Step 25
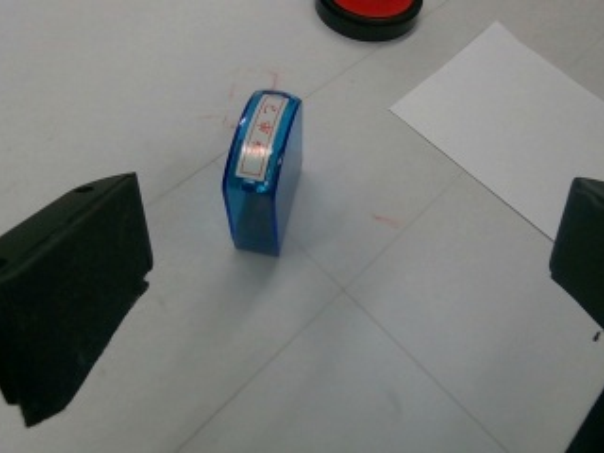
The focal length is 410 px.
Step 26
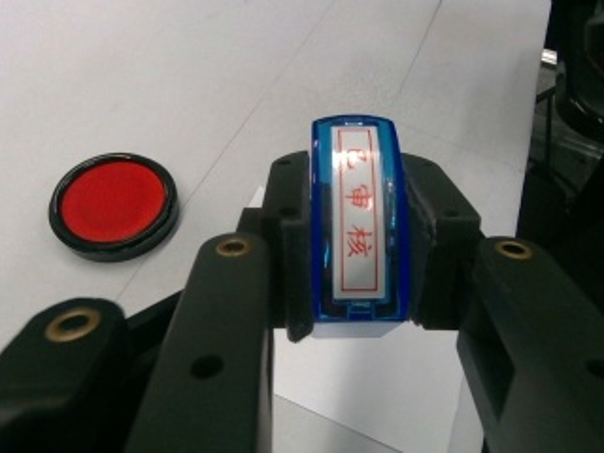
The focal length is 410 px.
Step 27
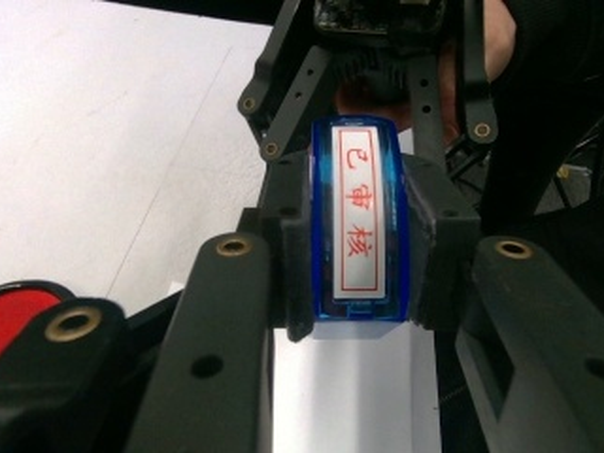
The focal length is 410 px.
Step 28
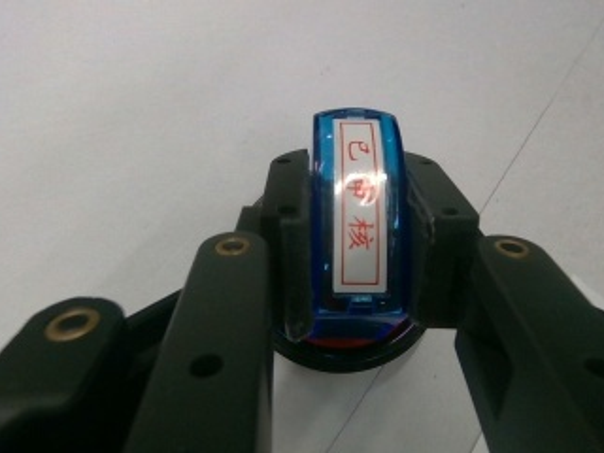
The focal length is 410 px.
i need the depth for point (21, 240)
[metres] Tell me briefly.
I'd estimate 0.145 meters.
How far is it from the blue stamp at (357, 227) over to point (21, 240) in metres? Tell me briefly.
Approximately 0.120 meters.
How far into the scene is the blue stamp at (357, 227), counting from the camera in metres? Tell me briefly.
I'd estimate 0.096 meters.
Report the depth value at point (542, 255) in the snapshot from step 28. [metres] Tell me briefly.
It's about 0.075 meters away.
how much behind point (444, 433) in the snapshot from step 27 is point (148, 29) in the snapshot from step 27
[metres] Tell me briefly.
My estimate is 0.231 meters.
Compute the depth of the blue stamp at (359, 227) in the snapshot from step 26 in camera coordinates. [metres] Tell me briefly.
Roughly 0.098 meters.
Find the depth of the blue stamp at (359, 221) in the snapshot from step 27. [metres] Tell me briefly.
Close to 0.100 meters.
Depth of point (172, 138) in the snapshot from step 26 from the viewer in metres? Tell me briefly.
About 0.282 meters.
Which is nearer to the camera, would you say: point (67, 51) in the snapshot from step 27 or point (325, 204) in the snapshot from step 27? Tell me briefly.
Going with point (325, 204) in the snapshot from step 27.
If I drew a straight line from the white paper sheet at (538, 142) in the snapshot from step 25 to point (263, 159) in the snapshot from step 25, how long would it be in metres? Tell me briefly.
Roughly 0.168 meters in a straight line.
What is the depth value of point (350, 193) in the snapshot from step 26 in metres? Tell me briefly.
Looks like 0.100 meters.
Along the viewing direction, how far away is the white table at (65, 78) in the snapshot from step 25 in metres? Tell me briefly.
It's 0.227 meters away.
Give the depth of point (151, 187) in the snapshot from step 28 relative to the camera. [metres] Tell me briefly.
Estimated at 0.154 meters.
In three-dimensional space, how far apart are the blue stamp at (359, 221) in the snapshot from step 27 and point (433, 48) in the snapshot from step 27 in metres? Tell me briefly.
Straight line: 0.096 meters.
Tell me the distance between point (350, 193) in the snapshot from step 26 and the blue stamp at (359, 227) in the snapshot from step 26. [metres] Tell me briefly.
Around 0.009 meters, point to point.
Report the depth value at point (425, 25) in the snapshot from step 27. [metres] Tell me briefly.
Roughly 0.152 meters from the viewpoint.
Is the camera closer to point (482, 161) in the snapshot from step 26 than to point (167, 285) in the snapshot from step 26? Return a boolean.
False
